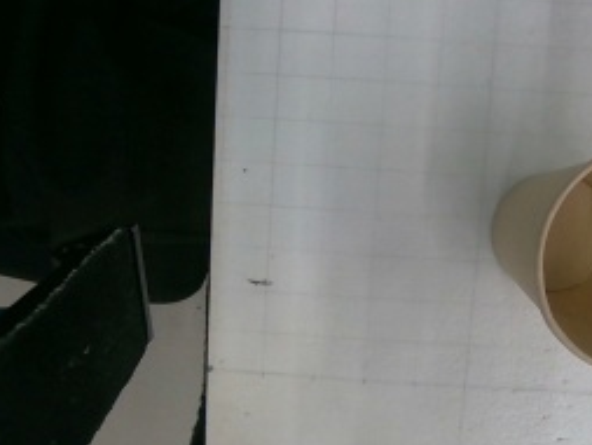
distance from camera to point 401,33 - 22.4 centimetres
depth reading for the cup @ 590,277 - 22.1 centimetres
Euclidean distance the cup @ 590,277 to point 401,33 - 14.0 centimetres
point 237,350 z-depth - 24.2 centimetres
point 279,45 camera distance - 23.0 centimetres
